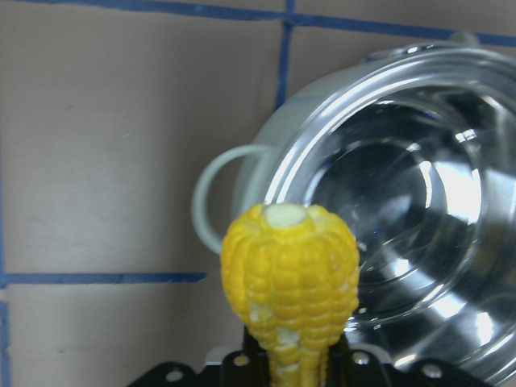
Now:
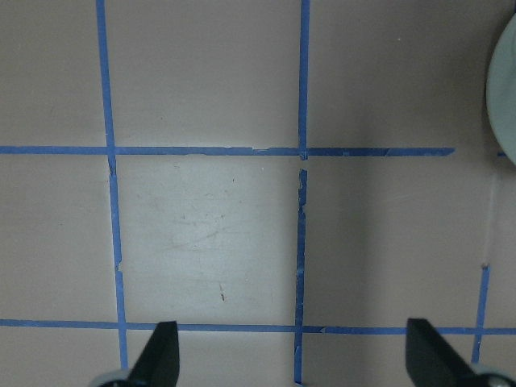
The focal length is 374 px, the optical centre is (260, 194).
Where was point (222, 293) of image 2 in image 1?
out of view
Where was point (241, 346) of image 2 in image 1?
out of view
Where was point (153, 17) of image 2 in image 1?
out of view
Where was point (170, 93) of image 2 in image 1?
out of view
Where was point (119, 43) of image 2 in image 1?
out of view
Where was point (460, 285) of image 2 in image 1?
out of view
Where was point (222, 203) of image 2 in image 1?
out of view
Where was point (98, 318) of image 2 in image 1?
out of view
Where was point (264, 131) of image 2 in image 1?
out of view
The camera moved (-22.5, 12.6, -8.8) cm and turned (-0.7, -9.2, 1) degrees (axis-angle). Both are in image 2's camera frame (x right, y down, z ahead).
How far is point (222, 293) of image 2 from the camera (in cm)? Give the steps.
In image 1: out of view, so can't triangulate
Depth by eye: about 49.7 cm
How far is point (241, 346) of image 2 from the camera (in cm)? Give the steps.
In image 1: out of view, so can't triangulate
Depth by eye: about 51.0 cm
